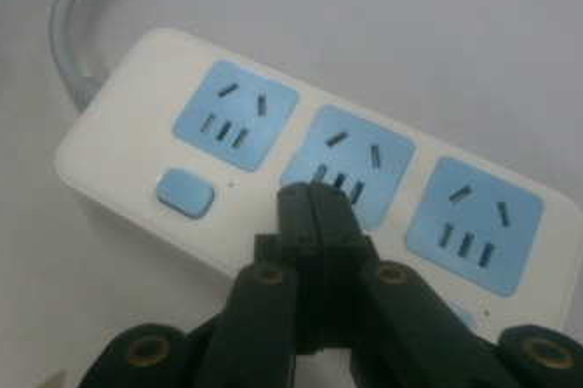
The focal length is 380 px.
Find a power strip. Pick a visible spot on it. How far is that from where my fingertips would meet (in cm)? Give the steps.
Where the fingertips would meet: at (304, 209), depth ≈ 11.2 cm
Power strip: at (202, 131), depth ≈ 12.9 cm
Ahead = object depth − fingertip depth = 12.9 − 11.2 = 1.7 cm
Right of the fingertips ≈ -3.3 cm
Down from the fingertips ≈ -2.6 cm
Straight-line distance = √(ahead² + right² + down²) = √(1.7² + (-3.3)² + (-2.6)²) = 4.5 cm
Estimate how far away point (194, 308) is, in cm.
13.9
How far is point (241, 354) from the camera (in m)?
0.052
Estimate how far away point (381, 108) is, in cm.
16.1
